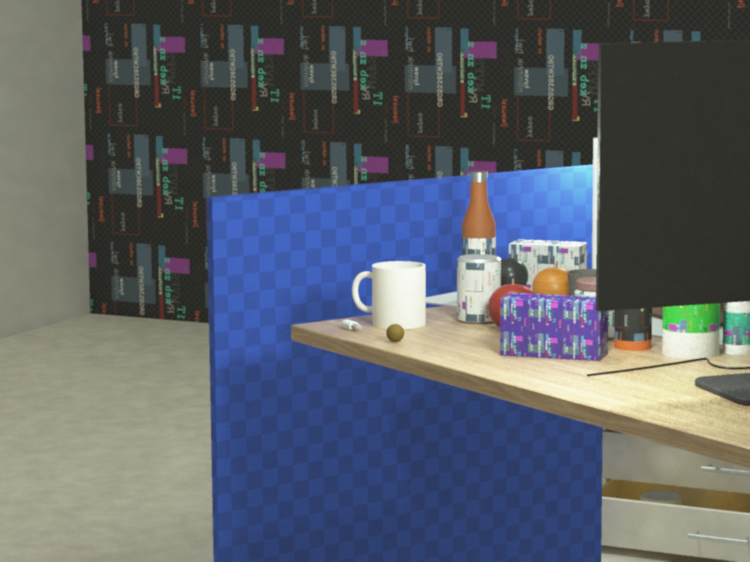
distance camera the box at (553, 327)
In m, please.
3.25 m
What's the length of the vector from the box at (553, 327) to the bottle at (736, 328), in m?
0.29 m
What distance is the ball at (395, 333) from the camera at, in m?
3.39 m
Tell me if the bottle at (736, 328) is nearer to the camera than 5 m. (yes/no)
Yes
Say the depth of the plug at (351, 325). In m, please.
3.50 m
